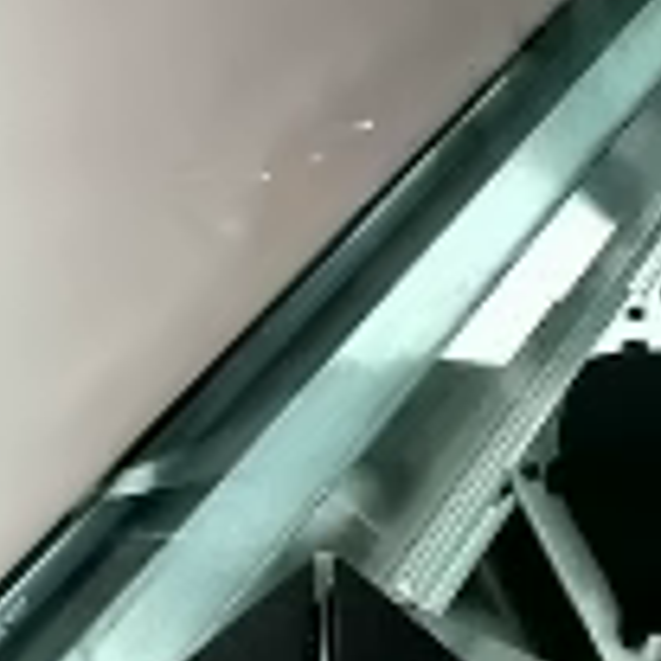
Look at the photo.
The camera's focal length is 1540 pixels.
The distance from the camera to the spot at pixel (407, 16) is 70 cm.
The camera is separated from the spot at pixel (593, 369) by 74 cm.
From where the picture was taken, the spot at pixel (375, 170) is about 68 cm away.
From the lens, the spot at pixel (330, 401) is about 63 cm away.
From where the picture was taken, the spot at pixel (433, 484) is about 69 cm away.
